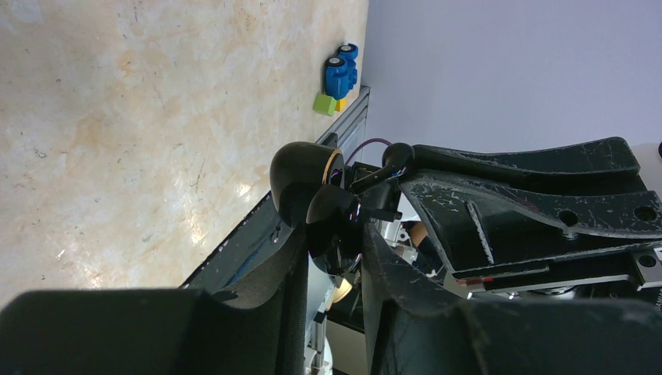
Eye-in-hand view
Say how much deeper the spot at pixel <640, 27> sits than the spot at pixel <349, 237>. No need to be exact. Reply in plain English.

Relative to the camera, the spot at pixel <640, 27> is deeper than the spot at pixel <349, 237> by 40 cm.

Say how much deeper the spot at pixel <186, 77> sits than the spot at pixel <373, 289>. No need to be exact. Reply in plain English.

Relative to the camera, the spot at pixel <186, 77> is deeper than the spot at pixel <373, 289> by 16 cm.

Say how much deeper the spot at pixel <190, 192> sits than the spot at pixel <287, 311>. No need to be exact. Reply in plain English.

Relative to the camera, the spot at pixel <190, 192> is deeper than the spot at pixel <287, 311> by 23 cm.

